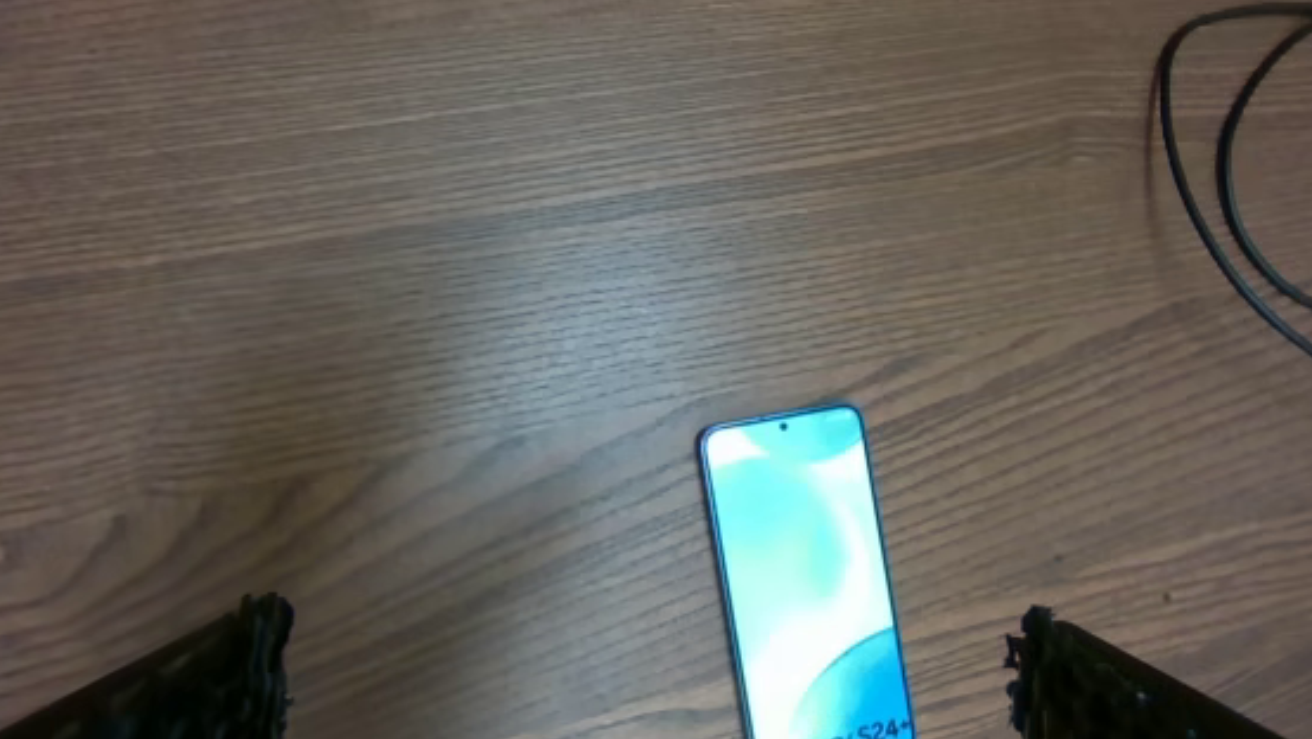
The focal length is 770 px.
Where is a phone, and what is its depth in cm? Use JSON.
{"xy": [801, 545], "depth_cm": 32.4}
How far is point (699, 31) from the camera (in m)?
0.335
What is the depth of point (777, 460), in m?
0.324
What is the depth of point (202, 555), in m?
0.280
